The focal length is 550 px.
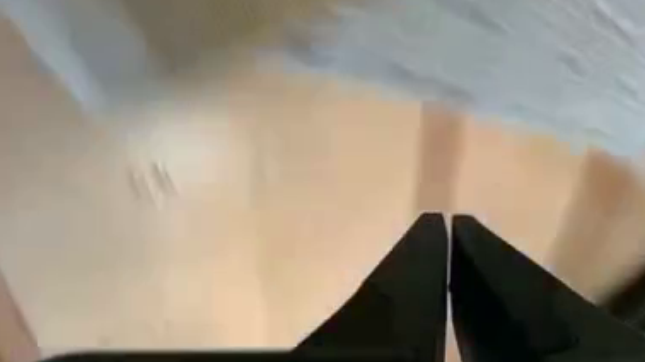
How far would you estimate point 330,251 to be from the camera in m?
0.15

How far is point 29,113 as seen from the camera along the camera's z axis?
0.286ft

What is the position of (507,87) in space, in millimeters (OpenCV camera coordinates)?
(52, -26, 147)

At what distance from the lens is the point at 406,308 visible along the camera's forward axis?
68mm

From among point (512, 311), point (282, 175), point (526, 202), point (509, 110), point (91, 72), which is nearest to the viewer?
point (512, 311)

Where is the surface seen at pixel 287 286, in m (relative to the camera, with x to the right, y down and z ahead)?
(-0.008, 0.026, 0.145)

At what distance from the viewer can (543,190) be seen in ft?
0.64

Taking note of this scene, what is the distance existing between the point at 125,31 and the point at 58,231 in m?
0.04

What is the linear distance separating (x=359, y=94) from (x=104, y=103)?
0.166ft

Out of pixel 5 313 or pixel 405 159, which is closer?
pixel 5 313

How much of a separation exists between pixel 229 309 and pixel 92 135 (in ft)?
0.20

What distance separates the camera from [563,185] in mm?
204

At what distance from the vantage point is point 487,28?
0.13 m

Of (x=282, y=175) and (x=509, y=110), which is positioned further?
(x=509, y=110)

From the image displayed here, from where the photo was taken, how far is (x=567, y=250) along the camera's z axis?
0.24 metres

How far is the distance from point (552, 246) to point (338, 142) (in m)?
0.15

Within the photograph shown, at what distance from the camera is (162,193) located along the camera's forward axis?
0.11m

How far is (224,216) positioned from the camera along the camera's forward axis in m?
0.12

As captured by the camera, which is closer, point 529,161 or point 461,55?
point 461,55

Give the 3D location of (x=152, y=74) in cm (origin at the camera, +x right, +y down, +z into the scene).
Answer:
(-2.7, -1.8, 9.3)

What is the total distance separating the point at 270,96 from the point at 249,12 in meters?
0.02

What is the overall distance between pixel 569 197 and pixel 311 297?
12.0 cm

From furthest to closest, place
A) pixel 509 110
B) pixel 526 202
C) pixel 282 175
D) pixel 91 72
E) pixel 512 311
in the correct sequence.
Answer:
1. pixel 526 202
2. pixel 509 110
3. pixel 282 175
4. pixel 91 72
5. pixel 512 311
